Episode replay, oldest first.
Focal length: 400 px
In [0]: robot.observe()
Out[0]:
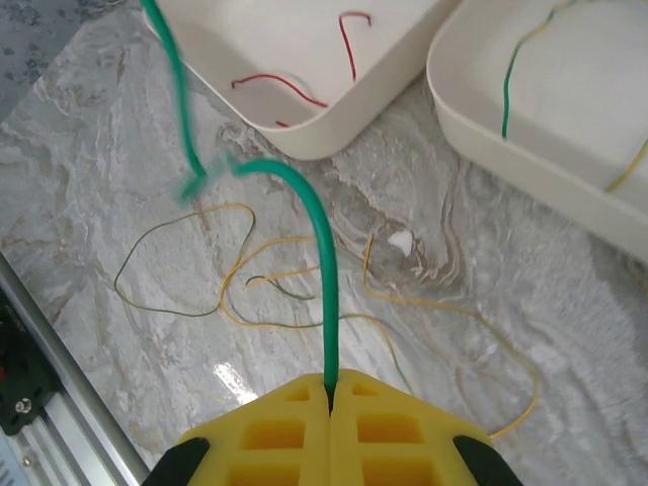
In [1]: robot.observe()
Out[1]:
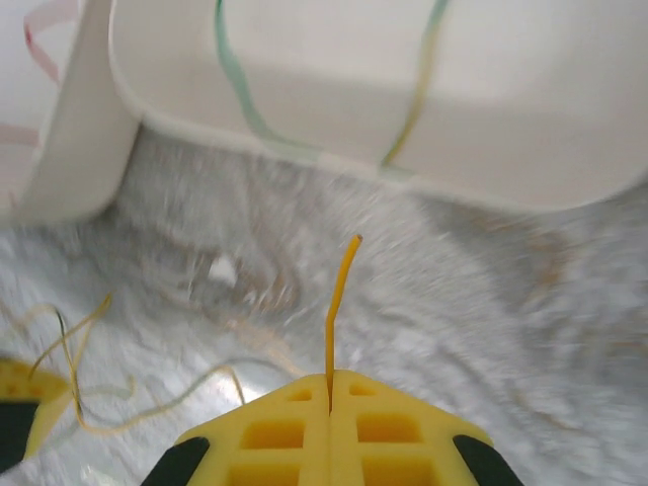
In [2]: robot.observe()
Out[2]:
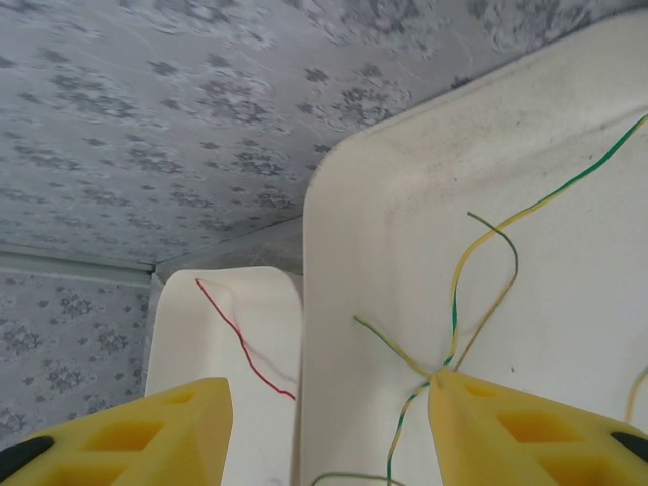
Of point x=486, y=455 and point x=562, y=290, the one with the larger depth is point x=562, y=290.
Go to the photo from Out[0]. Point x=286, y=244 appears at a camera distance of 355 millimetres.
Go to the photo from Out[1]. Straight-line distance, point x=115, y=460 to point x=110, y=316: 108 millimetres.
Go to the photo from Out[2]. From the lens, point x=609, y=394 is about 219 millimetres away.
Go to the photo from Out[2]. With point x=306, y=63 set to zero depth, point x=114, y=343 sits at 470 millimetres.
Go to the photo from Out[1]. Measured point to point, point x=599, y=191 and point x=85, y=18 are 250 millimetres apart.
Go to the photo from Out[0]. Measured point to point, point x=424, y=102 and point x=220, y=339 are 277 millimetres apart.
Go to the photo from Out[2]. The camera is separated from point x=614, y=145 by 239 millimetres.
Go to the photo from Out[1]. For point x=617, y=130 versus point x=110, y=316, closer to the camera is point x=617, y=130.
